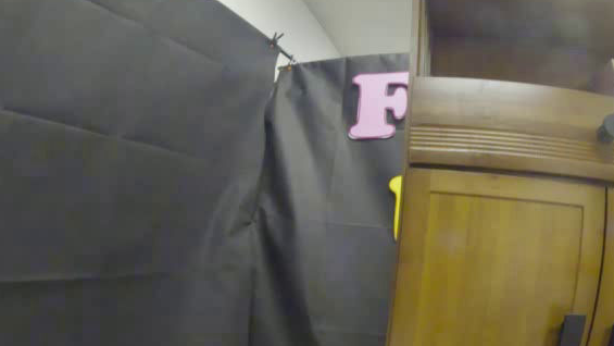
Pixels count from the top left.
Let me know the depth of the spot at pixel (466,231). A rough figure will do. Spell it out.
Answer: thirty-three centimetres
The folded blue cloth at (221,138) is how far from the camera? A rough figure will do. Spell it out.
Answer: not in this picture
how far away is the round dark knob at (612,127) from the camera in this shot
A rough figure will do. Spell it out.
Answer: twenty-eight centimetres
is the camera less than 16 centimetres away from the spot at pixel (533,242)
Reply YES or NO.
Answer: NO
